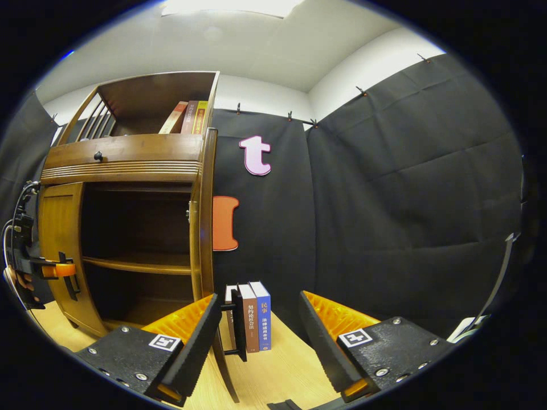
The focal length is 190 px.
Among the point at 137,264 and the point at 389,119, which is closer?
the point at 137,264

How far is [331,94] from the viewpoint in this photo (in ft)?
5.98

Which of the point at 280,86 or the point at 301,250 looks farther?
the point at 280,86

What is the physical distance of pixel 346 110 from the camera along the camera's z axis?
39.50 inches

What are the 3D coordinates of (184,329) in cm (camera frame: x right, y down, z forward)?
(-5.2, 8.7, 7.7)

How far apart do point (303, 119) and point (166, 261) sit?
61.07 inches

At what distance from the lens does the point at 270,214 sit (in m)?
1.02

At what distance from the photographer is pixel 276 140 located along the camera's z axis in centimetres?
116.3

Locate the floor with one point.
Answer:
(283,370)

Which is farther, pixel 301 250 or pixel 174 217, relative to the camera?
pixel 301 250

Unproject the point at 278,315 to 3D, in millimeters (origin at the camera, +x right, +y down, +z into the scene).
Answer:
(50, 753, 910)

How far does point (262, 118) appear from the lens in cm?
119.5

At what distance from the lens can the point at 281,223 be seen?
102.6 centimetres

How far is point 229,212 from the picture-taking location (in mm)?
930

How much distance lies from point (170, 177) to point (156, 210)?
42.3 centimetres

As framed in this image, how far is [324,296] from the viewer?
934 millimetres

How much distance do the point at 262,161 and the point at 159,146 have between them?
2.438ft

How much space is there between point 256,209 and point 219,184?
25.6 cm
